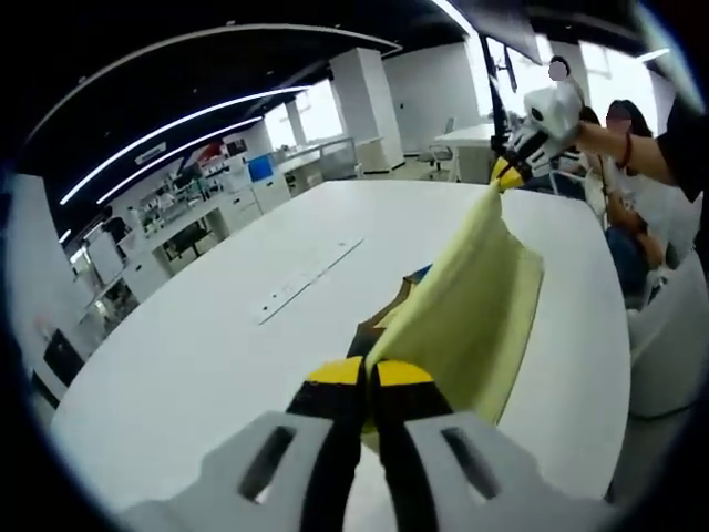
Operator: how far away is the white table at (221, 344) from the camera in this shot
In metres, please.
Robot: approx. 0.36 m
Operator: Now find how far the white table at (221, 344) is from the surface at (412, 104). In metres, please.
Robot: approx. 5.31 m
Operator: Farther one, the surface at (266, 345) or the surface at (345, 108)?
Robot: the surface at (345, 108)
